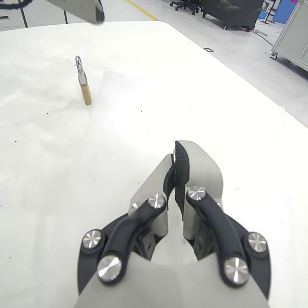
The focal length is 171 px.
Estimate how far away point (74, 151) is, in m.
0.214
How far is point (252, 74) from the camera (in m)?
2.276
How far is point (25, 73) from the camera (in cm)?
29.8
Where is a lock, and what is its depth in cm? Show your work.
Pixel: (84, 87)
Opposite edges: (77, 55), (88, 105)
Size in the image = sqrt((88 - 77)^2 + (105 - 55)^2) = 51 px
Physical size: about 7.2 cm
Depth = focal length * physical size / size in the image = 171 * 7.2 / 51 = 24.1 cm
